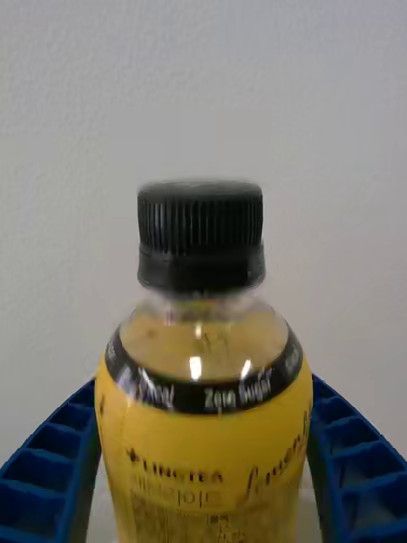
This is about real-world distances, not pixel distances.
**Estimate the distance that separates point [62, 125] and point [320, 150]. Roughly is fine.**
0.19 m

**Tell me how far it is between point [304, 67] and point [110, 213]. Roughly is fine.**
0.17 m

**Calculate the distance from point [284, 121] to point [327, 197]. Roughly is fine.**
0.07 m

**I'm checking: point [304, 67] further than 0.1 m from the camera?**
yes

